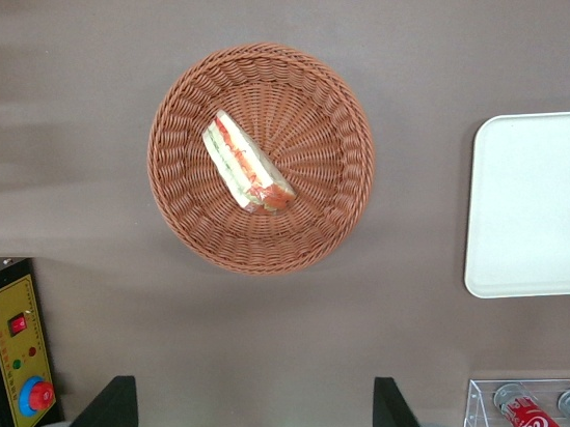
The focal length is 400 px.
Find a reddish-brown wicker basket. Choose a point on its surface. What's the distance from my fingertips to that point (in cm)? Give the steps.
Where the fingertips would meet: pixel (258, 383), depth: about 16.3 cm
Reddish-brown wicker basket: pixel (291, 103), depth: about 53.3 cm
Forward = object depth - fingertip depth = 53.3 - 16.3 = 37.0 cm
Right of the fingertips: about 1.6 cm
Down from the fingertips: about -25.3 cm
Total distance = sqrt(forward^2 + right^2 + down^2) = sqrt(37.0^2 + 1.6^2 + (-25.3)^2) = 44.9 cm
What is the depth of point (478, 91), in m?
0.538
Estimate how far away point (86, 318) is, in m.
0.645
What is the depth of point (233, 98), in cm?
53.6
